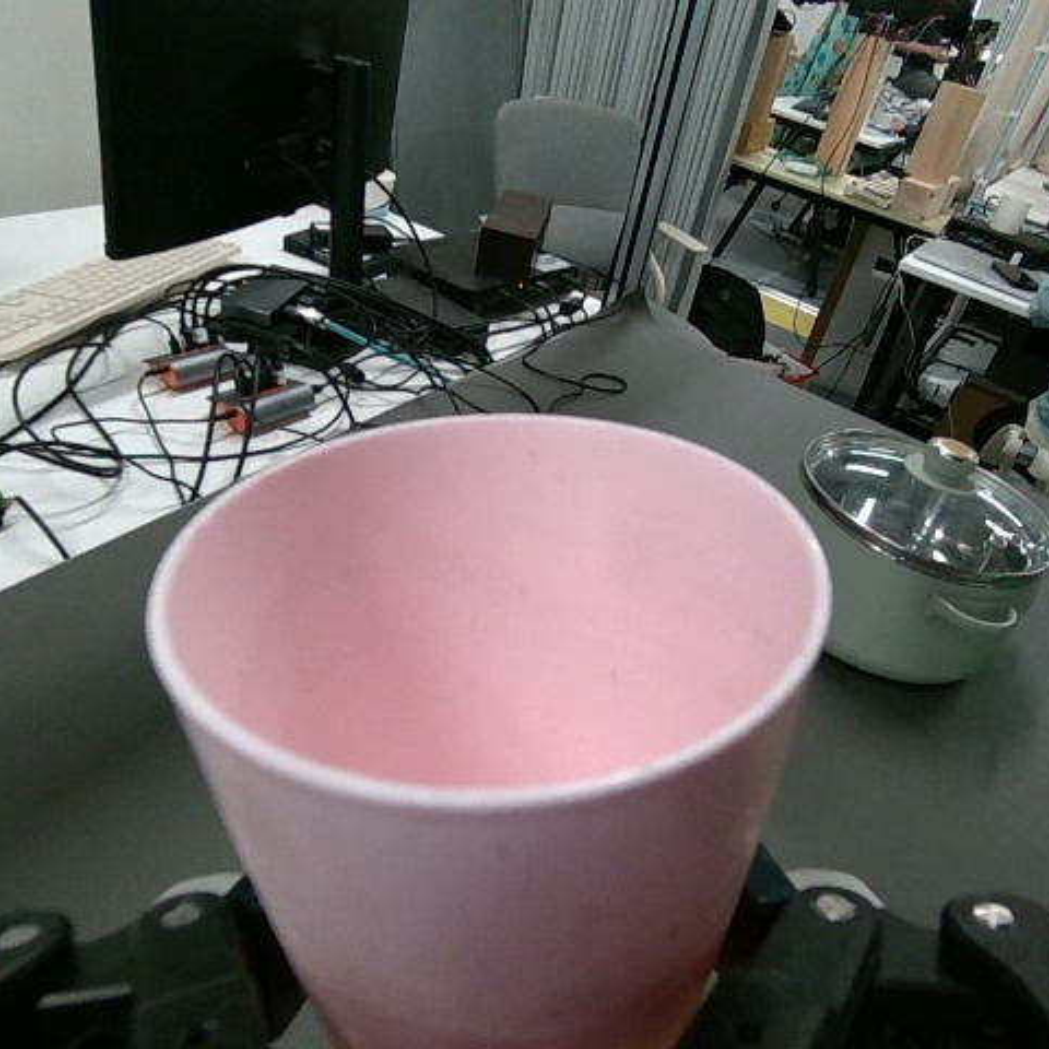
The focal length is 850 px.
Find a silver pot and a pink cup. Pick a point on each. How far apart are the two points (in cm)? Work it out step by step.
Silver pot: pixel (940, 551), depth ≈ 69.0 cm
Pink cup: pixel (484, 661), depth ≈ 14.8 cm
Offset in the image plane ≈ 31.1 cm
Depth offset = 69.0 - 14.8 = 54.2 cm
Straight-line distance = √(offset in the image plane² + depth offset²) = √(31.1² + 54.2²) = 62.5 cm
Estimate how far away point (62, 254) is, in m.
1.113
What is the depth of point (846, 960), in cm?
10.0
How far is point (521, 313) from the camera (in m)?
1.232
